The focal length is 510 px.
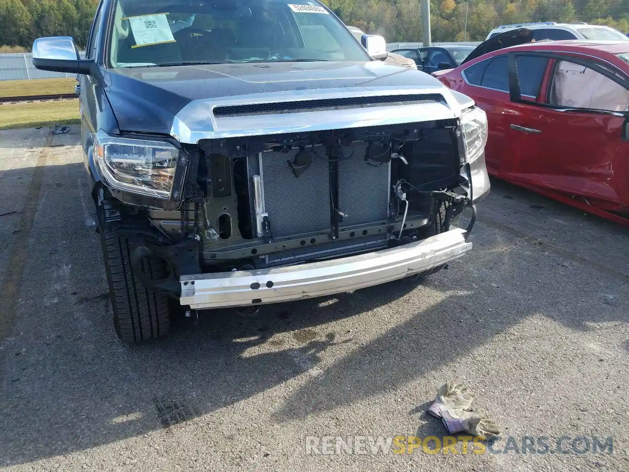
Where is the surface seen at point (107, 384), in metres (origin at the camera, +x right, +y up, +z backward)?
(-1.07, -0.77, -2.65)

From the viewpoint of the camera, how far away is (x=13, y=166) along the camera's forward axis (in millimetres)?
7488

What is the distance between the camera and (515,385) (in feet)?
8.58

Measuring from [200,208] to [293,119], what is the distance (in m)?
0.64

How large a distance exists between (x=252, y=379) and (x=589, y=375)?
1.76 meters

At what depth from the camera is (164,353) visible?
9.60 feet

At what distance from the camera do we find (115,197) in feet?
7.89

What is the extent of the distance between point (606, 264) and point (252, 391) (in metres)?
3.02

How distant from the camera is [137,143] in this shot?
2.33m

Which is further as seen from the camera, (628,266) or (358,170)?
(628,266)

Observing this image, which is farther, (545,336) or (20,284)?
(20,284)

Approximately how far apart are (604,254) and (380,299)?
2.06 metres

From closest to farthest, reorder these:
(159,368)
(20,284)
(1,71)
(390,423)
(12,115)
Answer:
(390,423) < (159,368) < (20,284) < (12,115) < (1,71)

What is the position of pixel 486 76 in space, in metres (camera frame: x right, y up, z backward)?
(2.02, 1.88, -6.03)

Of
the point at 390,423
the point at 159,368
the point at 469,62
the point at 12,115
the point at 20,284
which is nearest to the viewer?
the point at 390,423

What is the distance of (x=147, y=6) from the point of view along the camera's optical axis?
3621 millimetres

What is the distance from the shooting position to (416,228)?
319 cm

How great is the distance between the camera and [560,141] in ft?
16.2

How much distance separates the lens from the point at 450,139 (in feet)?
9.80

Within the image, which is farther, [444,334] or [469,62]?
[469,62]

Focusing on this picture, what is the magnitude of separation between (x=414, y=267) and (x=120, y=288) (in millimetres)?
1573

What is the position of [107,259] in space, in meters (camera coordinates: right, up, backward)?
(-1.07, -0.12, -2.64)

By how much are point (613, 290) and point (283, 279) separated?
2520 millimetres
